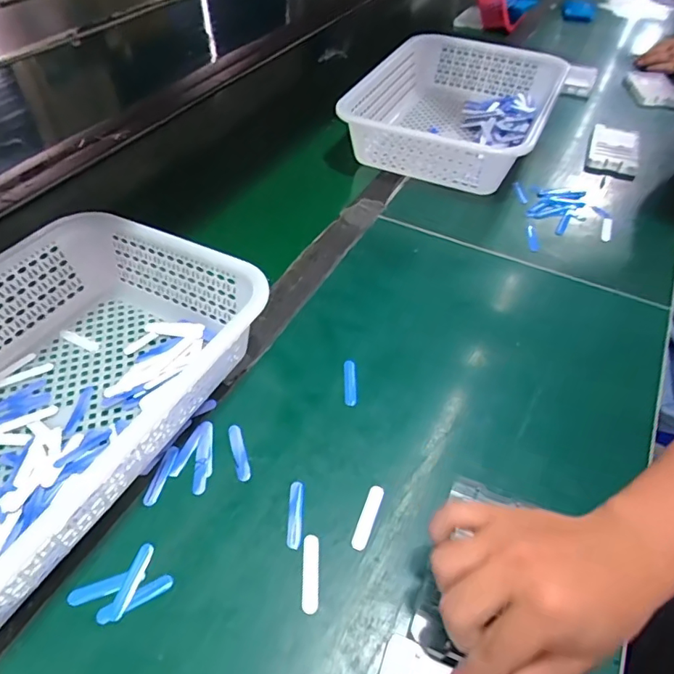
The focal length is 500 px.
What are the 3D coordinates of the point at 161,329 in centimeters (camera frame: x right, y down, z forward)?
(-18.1, -0.8, 50.9)

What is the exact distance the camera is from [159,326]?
1.680 feet

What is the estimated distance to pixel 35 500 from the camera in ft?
1.23

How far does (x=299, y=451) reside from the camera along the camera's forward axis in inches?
16.47

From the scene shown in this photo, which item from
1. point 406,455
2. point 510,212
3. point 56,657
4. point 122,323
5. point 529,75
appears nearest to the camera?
point 56,657

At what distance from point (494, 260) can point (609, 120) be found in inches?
27.63

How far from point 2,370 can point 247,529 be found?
0.974 feet

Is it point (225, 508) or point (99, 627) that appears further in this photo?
point (225, 508)

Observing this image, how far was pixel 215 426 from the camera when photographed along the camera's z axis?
0.43m

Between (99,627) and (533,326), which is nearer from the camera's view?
(99,627)

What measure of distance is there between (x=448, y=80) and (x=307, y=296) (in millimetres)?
607

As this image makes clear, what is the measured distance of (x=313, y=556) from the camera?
0.36m

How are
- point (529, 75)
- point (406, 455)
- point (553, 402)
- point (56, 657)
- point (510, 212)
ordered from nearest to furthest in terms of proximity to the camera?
point (56, 657) < point (406, 455) < point (553, 402) < point (510, 212) < point (529, 75)

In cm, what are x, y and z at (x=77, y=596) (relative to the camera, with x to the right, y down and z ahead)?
(-17.9, 17.9, 34.1)

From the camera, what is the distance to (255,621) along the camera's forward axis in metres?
0.34

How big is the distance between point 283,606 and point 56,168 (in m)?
0.70

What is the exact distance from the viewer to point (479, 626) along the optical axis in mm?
283

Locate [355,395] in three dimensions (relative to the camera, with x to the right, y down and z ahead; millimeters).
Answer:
(16, 53, 455)

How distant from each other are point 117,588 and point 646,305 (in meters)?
0.58

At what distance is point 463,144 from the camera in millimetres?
623

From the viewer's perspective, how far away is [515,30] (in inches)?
49.09

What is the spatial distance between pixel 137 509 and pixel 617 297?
0.53 metres

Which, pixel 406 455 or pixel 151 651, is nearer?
pixel 151 651
